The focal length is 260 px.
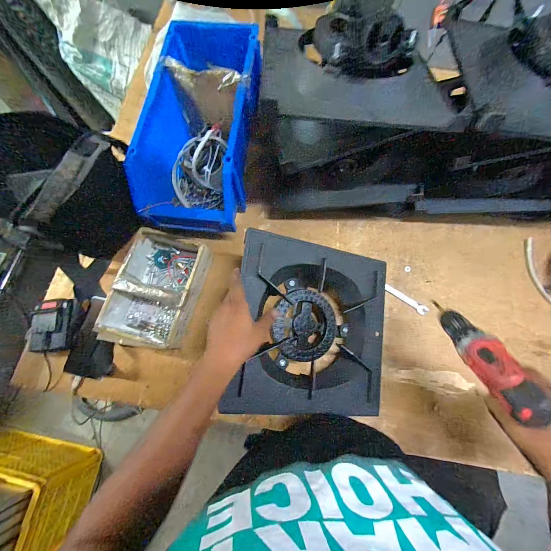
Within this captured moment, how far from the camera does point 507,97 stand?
41.4cm

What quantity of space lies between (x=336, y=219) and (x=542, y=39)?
401mm

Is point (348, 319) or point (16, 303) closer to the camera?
point (348, 319)

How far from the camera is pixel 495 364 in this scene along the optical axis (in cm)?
33.6

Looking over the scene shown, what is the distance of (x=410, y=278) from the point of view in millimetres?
585

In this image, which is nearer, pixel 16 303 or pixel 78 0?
pixel 78 0

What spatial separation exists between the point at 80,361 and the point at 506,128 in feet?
2.952

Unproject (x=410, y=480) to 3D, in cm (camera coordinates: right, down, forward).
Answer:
(12.5, 19.0, 24.1)

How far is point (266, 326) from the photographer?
417 mm

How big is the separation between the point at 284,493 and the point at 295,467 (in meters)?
0.040

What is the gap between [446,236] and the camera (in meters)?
0.609

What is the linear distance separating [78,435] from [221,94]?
1571 millimetres

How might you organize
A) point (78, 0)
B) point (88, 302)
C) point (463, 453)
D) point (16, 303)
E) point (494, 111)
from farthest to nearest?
point (16, 303)
point (78, 0)
point (88, 302)
point (463, 453)
point (494, 111)

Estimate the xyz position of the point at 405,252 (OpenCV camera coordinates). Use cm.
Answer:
(30.0, -5.4, 60.0)

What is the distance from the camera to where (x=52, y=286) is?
594 millimetres

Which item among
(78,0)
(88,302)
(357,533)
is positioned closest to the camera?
(357,533)

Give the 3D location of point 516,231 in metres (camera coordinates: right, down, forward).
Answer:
(0.549, -0.100, 0.593)

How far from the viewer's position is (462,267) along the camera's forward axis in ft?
1.934

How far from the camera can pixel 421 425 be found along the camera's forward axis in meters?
0.496

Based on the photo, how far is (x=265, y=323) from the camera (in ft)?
1.361

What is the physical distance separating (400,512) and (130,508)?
28.1 centimetres

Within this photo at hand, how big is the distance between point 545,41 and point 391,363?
555mm

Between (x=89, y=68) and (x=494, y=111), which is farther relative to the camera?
(x=89, y=68)
